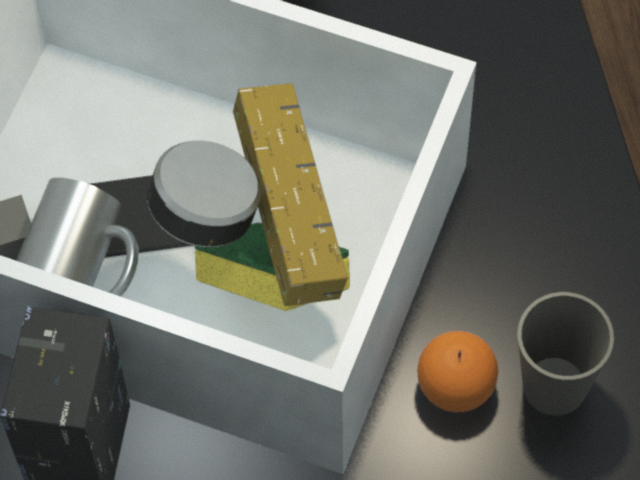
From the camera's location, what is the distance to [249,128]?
1713 millimetres

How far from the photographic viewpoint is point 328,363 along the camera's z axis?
5.861 feet

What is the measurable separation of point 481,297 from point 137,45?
36.6 cm

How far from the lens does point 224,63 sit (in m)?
1.842

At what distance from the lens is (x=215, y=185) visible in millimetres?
1679

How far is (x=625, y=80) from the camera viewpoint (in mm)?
2967

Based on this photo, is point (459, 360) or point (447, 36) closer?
point (459, 360)

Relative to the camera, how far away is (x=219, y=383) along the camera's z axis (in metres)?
1.672

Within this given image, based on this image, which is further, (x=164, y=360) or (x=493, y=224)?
(x=493, y=224)

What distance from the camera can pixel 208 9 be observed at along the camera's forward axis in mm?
1774

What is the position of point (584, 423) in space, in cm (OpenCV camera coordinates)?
(21.4, 14.8, 176.4)

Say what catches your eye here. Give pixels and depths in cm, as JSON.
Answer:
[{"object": "mug", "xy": [77, 234], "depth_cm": 175.4}, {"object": "cup", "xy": [562, 350], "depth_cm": 177.4}]

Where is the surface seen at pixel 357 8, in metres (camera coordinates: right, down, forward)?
(0.033, -0.206, 1.945)

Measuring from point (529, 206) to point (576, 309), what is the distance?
161 mm

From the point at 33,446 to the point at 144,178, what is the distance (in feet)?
1.021

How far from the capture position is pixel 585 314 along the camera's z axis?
171.8 cm

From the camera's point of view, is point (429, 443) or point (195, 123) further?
point (195, 123)

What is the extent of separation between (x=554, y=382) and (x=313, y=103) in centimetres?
33.4
